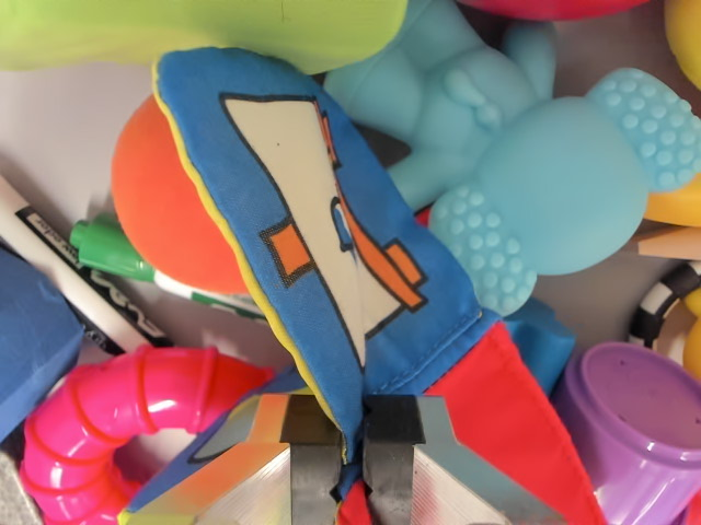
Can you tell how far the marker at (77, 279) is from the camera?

17.1 centimetres or so.

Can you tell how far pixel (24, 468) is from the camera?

17.2 centimetres or so.

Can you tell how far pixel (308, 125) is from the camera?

11.9 centimetres or so.

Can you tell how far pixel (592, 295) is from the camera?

19.6 centimetres or so.

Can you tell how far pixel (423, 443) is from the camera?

10.0 centimetres or so.

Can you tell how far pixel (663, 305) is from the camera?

19.1 centimetres or so.

